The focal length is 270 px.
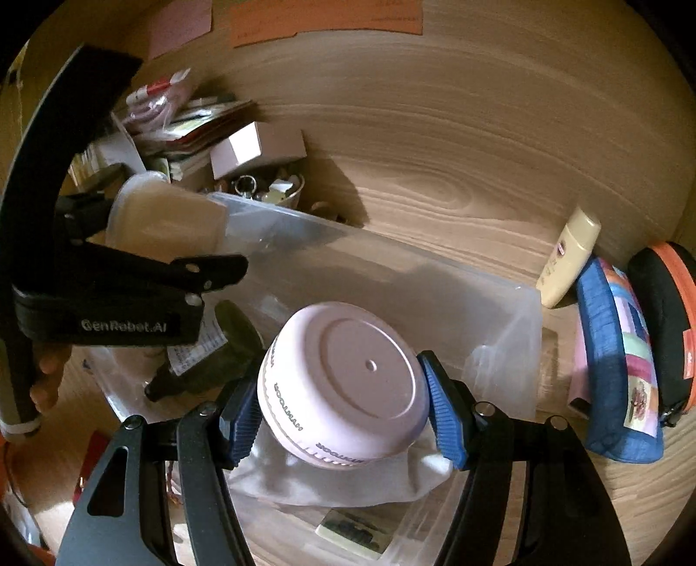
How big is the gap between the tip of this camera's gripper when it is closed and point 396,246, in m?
0.068

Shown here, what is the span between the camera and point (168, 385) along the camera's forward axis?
0.435ft

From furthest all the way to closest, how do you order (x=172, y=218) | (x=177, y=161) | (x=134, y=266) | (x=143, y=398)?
(x=177, y=161) > (x=143, y=398) > (x=172, y=218) > (x=134, y=266)

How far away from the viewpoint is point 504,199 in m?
0.205

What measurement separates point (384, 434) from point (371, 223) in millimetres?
242

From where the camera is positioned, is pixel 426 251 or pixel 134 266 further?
pixel 426 251

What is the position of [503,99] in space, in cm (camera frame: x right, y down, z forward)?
(12.8, -15.2, 14.6)

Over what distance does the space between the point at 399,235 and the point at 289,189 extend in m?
0.123

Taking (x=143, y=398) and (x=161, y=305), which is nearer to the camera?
(x=161, y=305)

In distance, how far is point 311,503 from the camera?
0.089 meters

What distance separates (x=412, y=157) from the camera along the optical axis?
8.62 inches

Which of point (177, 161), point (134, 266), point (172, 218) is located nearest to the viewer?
point (134, 266)

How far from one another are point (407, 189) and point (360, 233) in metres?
0.122

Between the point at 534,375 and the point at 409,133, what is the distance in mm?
211

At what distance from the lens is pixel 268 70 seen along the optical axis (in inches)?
7.85

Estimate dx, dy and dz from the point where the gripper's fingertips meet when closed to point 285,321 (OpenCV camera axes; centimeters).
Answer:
(-4.5, -1.2, 6.9)

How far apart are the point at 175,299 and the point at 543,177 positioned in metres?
0.273

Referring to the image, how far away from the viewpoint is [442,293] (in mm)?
151

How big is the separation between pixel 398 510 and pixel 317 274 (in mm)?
165

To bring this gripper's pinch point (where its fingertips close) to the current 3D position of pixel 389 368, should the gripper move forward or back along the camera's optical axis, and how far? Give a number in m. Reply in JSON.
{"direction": "back", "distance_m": 0.039}

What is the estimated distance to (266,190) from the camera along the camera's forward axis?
0.759 ft

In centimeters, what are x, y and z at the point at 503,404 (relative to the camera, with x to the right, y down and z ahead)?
(7.3, 5.3, 9.9)

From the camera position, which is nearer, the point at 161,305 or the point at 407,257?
the point at 161,305

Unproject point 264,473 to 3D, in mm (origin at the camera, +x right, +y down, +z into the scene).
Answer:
(-36, 84, 98)

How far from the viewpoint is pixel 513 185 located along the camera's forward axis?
0.631 ft

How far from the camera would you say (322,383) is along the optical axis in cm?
7.1

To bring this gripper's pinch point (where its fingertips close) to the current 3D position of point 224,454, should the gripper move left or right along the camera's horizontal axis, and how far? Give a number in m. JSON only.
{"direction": "left", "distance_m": 0.035}
